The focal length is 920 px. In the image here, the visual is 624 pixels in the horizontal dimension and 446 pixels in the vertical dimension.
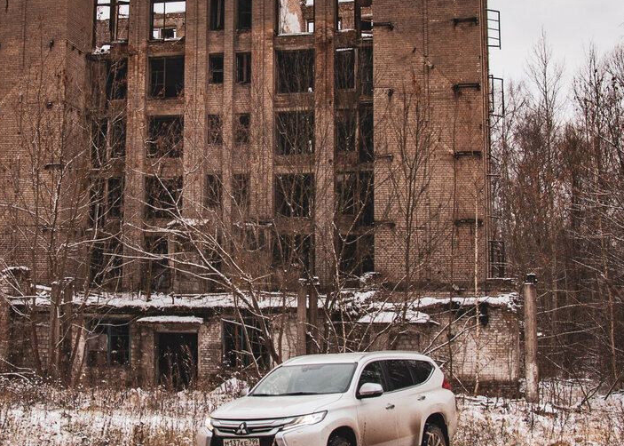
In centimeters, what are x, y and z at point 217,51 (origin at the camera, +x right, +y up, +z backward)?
(-361, 658, -3512)

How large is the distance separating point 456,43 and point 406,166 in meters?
8.58

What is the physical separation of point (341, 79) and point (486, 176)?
640 cm

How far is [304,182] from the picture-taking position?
88.7ft

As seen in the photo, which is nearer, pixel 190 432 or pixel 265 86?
pixel 190 432

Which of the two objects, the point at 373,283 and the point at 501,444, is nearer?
the point at 501,444

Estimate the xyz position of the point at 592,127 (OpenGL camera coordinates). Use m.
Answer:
(10.64, 3.66, -35.95)

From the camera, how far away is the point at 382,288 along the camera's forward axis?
29.3 m

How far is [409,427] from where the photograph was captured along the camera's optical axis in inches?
478

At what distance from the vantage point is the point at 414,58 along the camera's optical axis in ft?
107

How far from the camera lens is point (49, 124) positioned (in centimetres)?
2880

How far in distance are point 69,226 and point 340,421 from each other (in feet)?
58.7

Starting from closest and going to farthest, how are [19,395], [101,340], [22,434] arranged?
[22,434]
[19,395]
[101,340]

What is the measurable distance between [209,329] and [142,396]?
348 inches

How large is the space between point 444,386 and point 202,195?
18.8 m

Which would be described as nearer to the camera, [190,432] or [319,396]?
[319,396]

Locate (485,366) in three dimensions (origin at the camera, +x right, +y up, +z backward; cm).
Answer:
(539, -444, -2969)

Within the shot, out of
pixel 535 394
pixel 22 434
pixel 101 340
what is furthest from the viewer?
pixel 101 340

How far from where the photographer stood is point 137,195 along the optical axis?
33.8 m

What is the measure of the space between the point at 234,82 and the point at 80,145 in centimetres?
726

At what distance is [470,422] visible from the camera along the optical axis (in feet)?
60.7

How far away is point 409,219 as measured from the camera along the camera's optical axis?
24655mm

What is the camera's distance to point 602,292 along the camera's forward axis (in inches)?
1411
